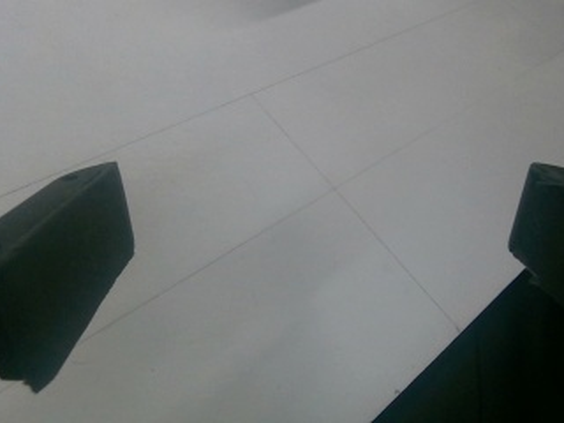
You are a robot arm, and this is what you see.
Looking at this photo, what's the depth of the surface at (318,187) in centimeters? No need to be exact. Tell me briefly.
The surface at (318,187) sits 24 centimeters from the camera.

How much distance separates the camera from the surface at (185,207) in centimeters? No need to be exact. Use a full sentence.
The surface at (185,207) lies at roughly 22 centimeters from the camera.

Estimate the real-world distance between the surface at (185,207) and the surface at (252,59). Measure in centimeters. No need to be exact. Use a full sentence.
The distance separating the surface at (185,207) and the surface at (252,59) is roughly 14 centimeters.

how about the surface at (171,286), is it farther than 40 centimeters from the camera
nope

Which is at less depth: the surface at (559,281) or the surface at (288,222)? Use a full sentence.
In this photo, of the surface at (559,281) and the surface at (288,222), the one closer to the camera is the surface at (559,281).

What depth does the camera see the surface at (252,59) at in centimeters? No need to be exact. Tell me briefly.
The surface at (252,59) sits 29 centimeters from the camera.

